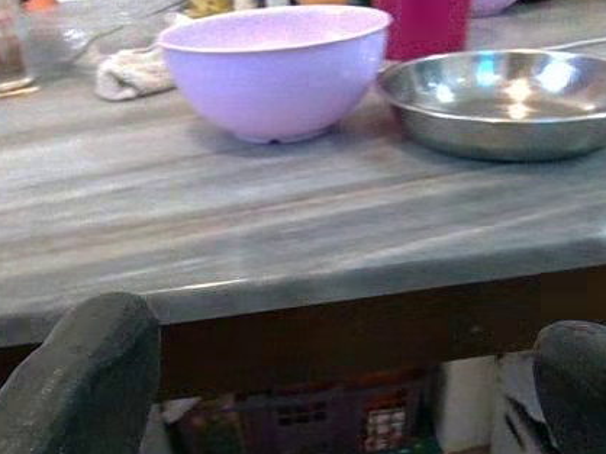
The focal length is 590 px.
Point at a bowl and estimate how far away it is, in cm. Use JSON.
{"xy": [273, 67], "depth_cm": 30.9}
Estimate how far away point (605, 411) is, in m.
0.082
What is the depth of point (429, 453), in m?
1.021
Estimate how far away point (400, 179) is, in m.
0.313
